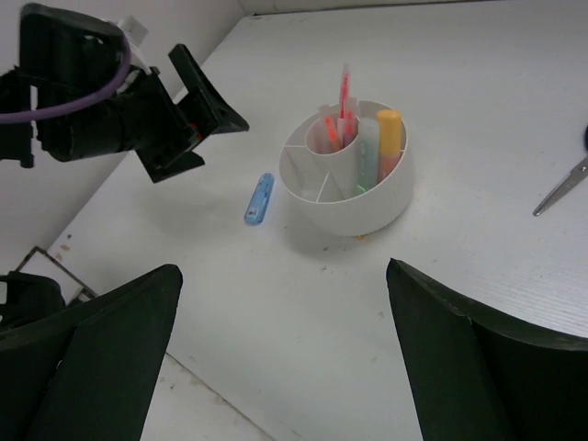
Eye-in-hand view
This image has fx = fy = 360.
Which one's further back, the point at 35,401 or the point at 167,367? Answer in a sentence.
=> Of the point at 35,401 and the point at 167,367, the more distant from the viewpoint is the point at 167,367.
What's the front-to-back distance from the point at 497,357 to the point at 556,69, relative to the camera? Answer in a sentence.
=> Subtracting the depth of the point at 497,357 from that of the point at 556,69 gives 38.8 cm.
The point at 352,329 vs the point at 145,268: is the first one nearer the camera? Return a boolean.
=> true
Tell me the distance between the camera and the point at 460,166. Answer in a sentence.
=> The point at 460,166 sits 43.6 cm from the camera.
